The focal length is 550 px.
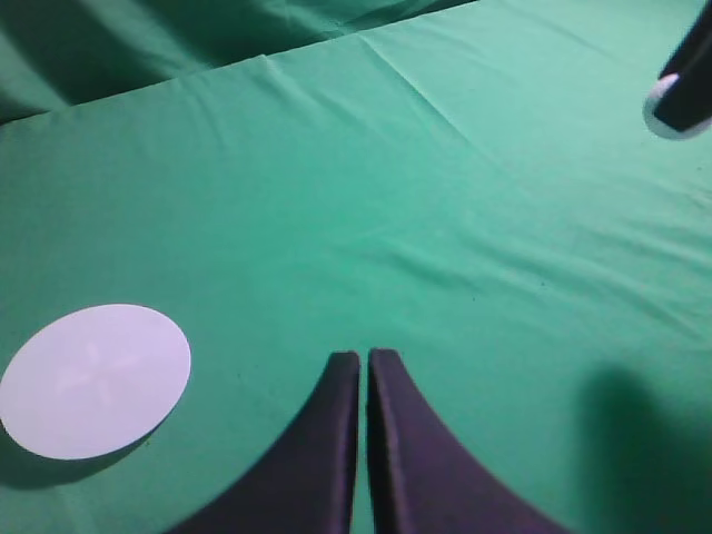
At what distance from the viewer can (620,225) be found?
0.447 metres

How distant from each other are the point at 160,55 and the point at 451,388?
22.24 inches

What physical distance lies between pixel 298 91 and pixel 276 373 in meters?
0.383

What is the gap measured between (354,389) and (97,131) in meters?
0.610

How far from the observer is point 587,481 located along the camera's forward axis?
12.06 inches

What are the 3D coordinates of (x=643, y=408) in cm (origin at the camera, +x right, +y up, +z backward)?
(17.4, -9.7, -33.4)

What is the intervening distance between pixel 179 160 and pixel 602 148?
0.415m

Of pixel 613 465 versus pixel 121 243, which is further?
pixel 121 243

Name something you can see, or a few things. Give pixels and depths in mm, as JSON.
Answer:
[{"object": "white round plate", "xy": [95, 379], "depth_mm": 372}]

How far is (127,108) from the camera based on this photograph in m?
0.646

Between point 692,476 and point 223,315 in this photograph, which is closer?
point 692,476

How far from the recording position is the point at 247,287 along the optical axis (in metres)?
0.430

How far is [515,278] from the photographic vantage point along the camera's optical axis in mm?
415

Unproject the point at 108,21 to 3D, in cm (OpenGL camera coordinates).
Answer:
(-28.9, 26.4, -64.3)

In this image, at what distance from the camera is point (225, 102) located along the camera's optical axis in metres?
0.639

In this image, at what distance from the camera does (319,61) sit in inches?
27.42

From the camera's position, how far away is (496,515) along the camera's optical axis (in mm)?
63

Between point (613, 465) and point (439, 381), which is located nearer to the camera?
point (613, 465)
